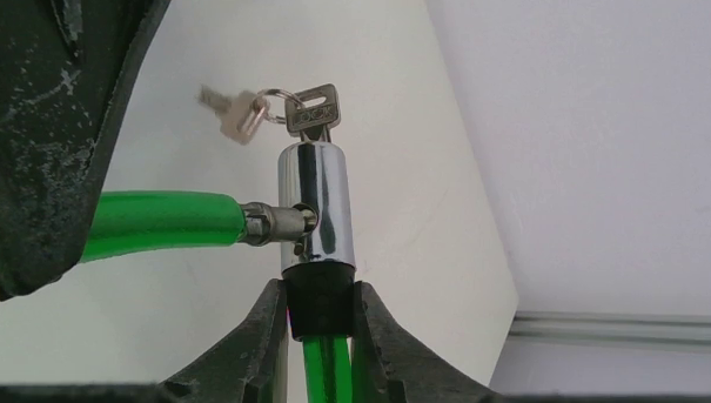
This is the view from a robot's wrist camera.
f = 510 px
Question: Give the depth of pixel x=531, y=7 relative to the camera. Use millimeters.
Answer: 507

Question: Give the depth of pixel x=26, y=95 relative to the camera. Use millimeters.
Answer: 69

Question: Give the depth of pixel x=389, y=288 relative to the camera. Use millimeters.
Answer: 424

